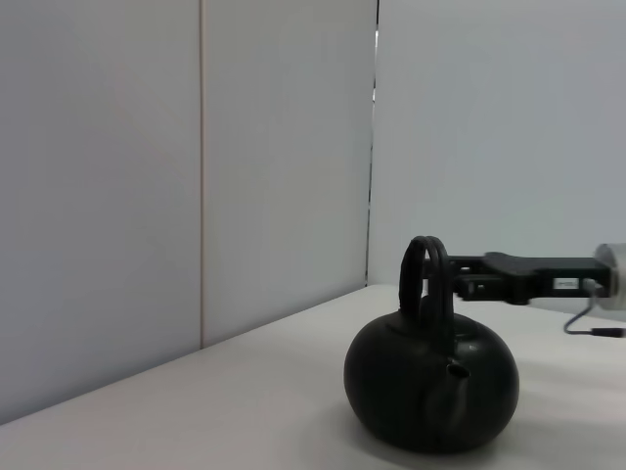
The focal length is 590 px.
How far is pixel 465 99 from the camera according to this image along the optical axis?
2.937 feet

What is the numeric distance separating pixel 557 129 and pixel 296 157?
14.32 inches

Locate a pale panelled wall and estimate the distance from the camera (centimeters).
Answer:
(196, 148), 63.7 centimeters

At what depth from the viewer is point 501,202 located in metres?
0.889

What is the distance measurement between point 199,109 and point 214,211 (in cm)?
11.3

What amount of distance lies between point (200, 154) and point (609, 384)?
0.475 m

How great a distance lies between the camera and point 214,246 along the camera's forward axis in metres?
0.678

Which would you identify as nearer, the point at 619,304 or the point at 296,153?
the point at 619,304

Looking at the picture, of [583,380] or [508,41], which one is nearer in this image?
[583,380]

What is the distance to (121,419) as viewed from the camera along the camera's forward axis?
49.6 centimetres

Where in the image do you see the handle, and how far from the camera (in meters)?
(425, 274), 0.466 meters

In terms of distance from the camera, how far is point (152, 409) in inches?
20.26

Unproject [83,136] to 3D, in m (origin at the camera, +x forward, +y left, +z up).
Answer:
(0.522, 0.194, 0.088)

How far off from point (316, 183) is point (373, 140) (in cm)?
18.8

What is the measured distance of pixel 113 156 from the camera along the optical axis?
0.550 m

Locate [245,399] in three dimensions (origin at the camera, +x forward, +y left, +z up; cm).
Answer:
(53.9, 5.4, -14.6)

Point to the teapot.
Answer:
[430,387]

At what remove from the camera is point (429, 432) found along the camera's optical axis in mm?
424

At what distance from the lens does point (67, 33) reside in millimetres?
499

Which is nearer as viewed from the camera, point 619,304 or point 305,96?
point 619,304
